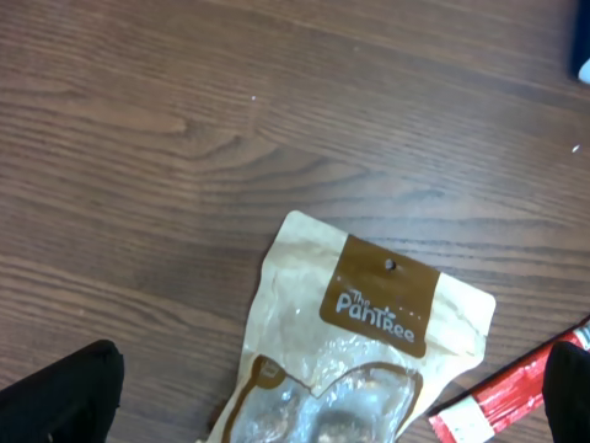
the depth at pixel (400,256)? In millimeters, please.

274

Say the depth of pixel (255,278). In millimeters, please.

280

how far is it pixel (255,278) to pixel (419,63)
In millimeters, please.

196

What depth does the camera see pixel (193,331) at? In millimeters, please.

279

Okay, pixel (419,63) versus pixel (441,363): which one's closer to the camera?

pixel (441,363)

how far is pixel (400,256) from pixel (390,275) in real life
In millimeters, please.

17

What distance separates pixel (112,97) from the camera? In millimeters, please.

296

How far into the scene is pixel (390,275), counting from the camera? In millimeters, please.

265

